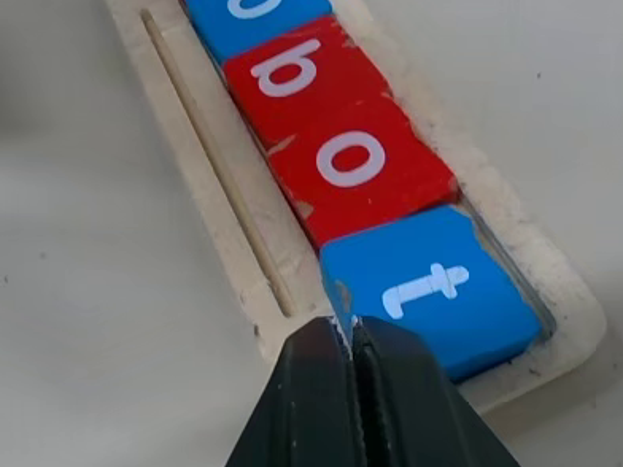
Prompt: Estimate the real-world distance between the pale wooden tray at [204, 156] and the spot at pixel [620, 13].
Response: About 109 millimeters

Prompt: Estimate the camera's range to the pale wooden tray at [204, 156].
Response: About 151 millimeters

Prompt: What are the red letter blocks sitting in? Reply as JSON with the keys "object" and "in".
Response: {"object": "red letter blocks", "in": "pale wooden tray"}

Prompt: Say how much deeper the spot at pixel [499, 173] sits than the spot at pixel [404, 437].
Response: About 74 millimeters

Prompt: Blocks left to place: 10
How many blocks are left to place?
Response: 10 blocks

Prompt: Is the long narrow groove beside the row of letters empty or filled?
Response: The long narrow groove is empty.

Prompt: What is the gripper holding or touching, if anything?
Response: It isn't clearly holding anything, but its tips are at the edge of the blue block with the letter t.

